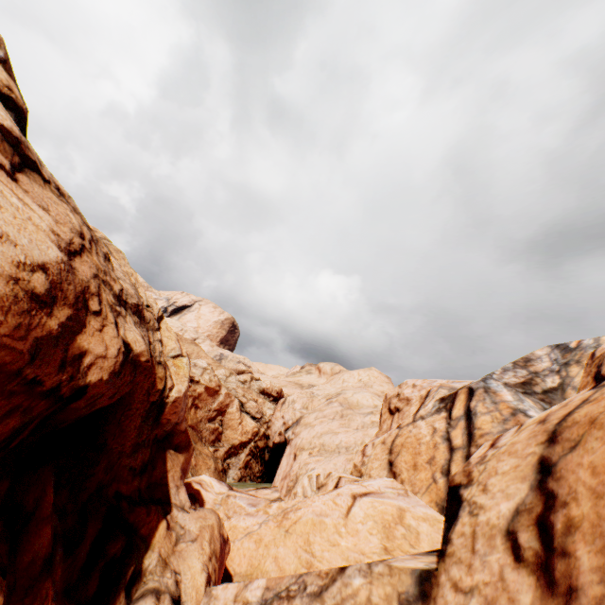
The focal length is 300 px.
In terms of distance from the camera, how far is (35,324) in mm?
4754

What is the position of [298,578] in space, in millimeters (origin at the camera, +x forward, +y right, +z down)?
(7691, -108, 7006)

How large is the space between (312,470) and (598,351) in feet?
53.7

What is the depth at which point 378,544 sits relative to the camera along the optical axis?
11.6 m

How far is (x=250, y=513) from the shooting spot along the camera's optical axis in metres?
15.6

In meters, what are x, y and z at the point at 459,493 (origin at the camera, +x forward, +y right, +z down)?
(7.51, 3.91, 4.75)

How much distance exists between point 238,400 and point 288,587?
2628cm

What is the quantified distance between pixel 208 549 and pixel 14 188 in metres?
11.6

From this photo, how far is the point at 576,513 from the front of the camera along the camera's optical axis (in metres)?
4.46

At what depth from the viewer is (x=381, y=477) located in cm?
1669

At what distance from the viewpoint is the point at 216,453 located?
28.3 meters

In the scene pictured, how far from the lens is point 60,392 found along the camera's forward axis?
211 inches

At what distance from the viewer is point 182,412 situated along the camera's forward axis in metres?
13.9

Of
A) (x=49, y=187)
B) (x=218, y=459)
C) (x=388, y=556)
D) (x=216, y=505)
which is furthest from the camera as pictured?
(x=218, y=459)

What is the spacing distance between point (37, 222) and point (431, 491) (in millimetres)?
16576

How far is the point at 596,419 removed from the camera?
5270 millimetres

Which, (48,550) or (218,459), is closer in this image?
(48,550)

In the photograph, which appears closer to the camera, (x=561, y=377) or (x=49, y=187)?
(x=49, y=187)

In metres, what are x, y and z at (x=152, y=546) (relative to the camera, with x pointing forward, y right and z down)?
(8.70, -4.31, 7.02)

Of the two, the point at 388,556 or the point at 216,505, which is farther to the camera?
the point at 216,505

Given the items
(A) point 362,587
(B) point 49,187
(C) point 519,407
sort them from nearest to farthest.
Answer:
(A) point 362,587
(B) point 49,187
(C) point 519,407

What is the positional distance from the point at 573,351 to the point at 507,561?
1352cm

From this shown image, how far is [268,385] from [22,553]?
103 ft
